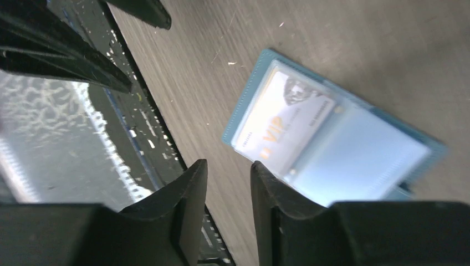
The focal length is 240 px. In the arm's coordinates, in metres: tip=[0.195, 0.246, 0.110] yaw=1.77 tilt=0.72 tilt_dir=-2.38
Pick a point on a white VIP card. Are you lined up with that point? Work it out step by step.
White VIP card: at (294, 105)
Where the gripper would land if it went straight down: (267, 132)
Gap right in the picture ≈ 0.024 m
Gap up in the picture ≈ 0.028 m
Picture right, in the arm's axes = (cos(yaw), sin(yaw)) = (cos(1.77), sin(1.77)) = (-0.198, 0.980)
Picture up, in the arm's axes = (-sin(yaw), cos(yaw)) = (-0.980, -0.198)
Move = gap right × picture right + gap up × picture up = 0.024 × (-0.198, 0.980) + 0.028 × (-0.980, -0.198) = (-0.032, 0.018) m
New position = tip + move = (0.195, 0.246) + (-0.032, 0.018) = (0.163, 0.264) m
Distance to move = √((-0.032)² + 0.018²) = 0.037 m
Lined up (within 0.02 m)? 0.037 ≥ 0.02, so no
